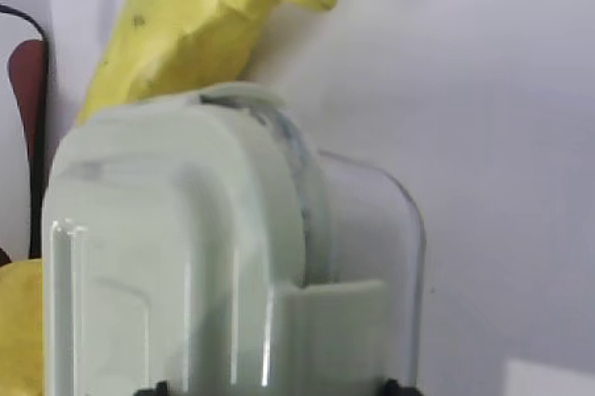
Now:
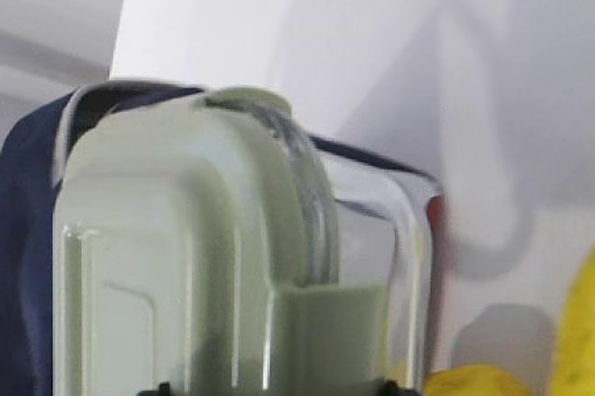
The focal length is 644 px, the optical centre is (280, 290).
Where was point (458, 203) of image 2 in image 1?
[58, 43]
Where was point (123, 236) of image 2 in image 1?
moved
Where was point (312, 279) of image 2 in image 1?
moved
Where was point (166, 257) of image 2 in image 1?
moved
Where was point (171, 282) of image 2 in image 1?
moved
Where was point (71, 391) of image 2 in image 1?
moved
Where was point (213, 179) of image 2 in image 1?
moved
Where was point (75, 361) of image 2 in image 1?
moved
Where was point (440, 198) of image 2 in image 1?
[41, 38]
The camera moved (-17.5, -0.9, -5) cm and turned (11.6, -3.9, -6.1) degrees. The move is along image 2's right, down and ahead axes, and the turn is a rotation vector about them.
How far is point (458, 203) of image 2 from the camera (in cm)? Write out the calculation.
Same point in image 1: (58, 43)
Lens distortion: small
With the camera's turn undone = (58, 43) rotated by (-11.6, 3.9, 6.1) degrees = (136, 169)
Shift in x = 136 - 458 = -322 px
Pixels from centre = 136 - 280 = -144 px
Depth = (focal length × move right - pixels from centre × move ahead) / shift = (644 × (-17.5) - (-144) × (-5)) / (-322) = (-11270 - 720) / (-322) = -11990 / (-322) = 37.2 cm
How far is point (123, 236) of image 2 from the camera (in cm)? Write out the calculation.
Same point in image 1: it moved, so can't triangulate
Estimated depth ≈ 12.7 cm
